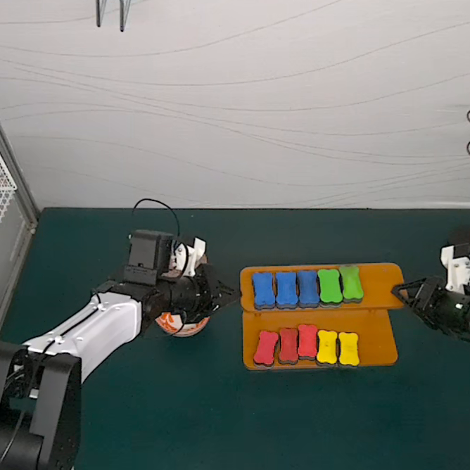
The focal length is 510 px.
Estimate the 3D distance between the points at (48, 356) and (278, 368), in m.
0.531
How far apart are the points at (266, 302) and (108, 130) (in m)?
0.519
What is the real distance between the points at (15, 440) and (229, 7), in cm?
76.0
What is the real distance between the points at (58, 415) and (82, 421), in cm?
5.2
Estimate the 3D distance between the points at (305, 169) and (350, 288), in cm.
39.9
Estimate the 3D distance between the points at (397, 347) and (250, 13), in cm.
67.5
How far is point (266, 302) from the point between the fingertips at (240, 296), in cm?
5.3
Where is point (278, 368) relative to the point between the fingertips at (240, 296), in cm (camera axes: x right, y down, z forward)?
7.0, 14.0, 6.5
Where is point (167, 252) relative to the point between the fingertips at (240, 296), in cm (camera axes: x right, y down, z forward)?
-10.6, -7.5, -13.0
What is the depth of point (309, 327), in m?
1.012
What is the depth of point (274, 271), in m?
0.916
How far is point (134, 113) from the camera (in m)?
1.060
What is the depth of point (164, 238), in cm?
77.0
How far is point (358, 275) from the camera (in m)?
0.919
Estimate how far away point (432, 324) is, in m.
0.843
